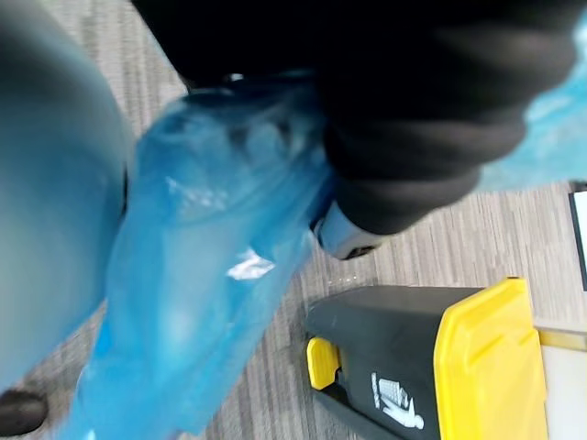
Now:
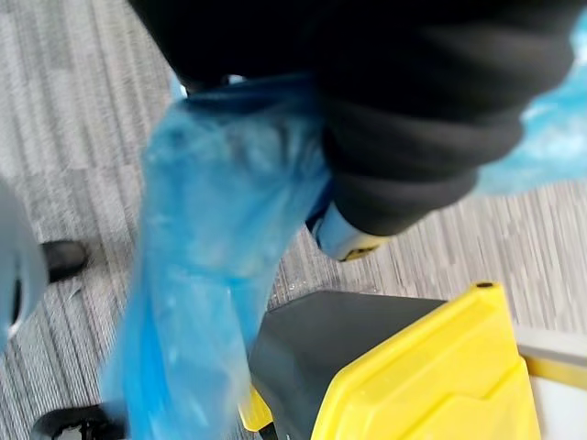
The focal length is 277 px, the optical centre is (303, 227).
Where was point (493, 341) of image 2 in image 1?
[521, 311]
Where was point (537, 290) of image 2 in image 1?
hidden
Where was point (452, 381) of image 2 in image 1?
[504, 328]
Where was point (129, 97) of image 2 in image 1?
hidden
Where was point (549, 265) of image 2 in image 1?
hidden
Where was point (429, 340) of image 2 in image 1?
[490, 303]
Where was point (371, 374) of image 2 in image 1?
[464, 314]
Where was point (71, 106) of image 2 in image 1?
hidden
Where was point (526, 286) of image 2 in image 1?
hidden
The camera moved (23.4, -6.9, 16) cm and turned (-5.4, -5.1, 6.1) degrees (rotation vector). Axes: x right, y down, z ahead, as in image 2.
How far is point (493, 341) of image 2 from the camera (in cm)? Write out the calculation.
In image 1: (521, 311)
Lens distortion: small
Corrected for the turn = (521, 311) rotated by (5.4, 5.1, -6.1) degrees = (566, 263)
Parallax in y = 263 - 341 = -78 px
Pixels from centre = 263 - 227 = 36 px
Depth = (focal length * move down - pixels from centre * move ahead) / parallax = (277 * (-6.9) - 36 * 16) / (-78) = (-1911.3 - 576) / (-78) = -2487.3 / (-78) = 31.9 cm
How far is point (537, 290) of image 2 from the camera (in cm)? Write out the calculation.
In image 1: hidden, so can't triangulate
Depth ~ 123.9 cm
